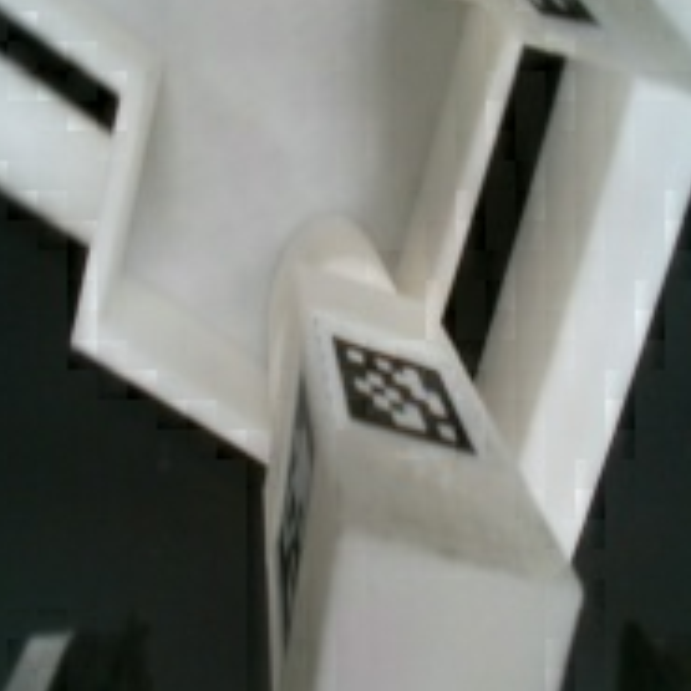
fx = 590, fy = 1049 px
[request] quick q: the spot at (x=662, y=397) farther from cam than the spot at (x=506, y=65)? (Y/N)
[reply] Y
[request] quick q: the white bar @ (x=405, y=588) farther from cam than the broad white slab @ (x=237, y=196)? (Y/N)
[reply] N
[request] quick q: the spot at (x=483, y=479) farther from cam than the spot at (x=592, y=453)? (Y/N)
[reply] N
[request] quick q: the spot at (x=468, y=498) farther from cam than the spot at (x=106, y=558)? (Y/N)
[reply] N
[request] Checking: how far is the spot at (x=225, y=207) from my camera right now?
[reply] 149 mm
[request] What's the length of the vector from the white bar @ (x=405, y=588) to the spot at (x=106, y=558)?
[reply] 118 mm
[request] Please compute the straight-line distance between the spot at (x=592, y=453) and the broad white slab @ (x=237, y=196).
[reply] 95 mm
